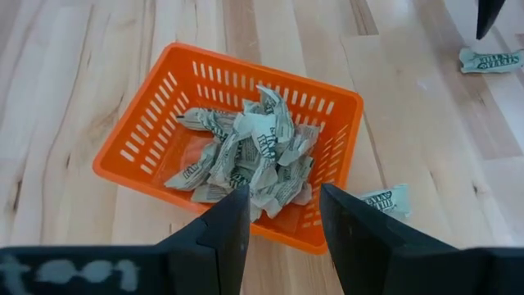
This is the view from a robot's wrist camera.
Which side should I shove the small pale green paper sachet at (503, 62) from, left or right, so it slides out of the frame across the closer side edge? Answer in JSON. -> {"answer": "left"}
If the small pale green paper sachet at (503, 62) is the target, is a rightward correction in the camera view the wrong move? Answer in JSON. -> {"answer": "no"}
